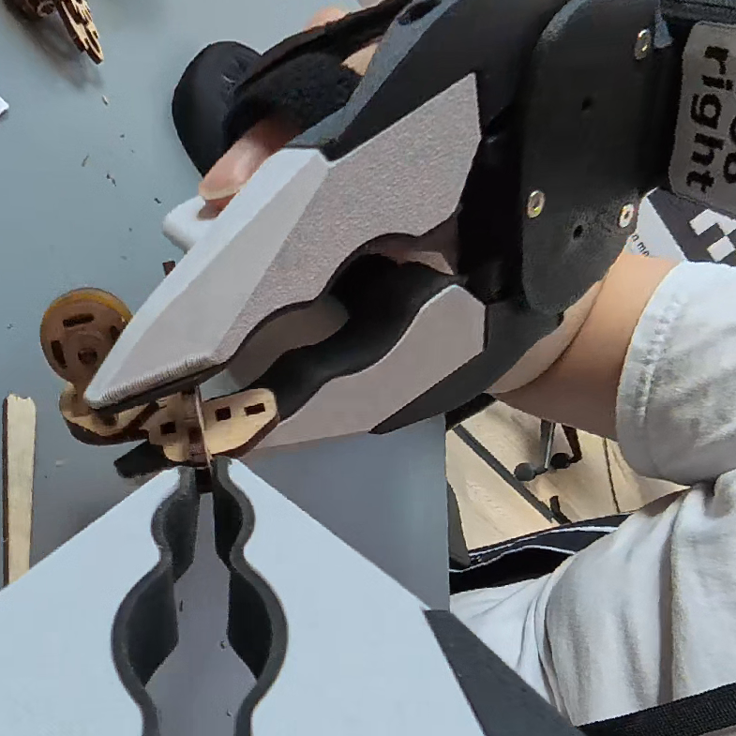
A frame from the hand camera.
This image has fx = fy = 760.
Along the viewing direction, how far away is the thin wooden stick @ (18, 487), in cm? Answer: The depth is 17.9 centimetres.
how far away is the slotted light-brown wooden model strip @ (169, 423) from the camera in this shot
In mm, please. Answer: Roughly 150 millimetres from the viewpoint.
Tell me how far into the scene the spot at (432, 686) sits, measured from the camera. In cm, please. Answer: 8.2 centimetres.
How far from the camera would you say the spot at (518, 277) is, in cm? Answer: It's 20.9 centimetres away.
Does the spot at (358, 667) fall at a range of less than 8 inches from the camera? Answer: yes
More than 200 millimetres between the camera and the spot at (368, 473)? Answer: yes
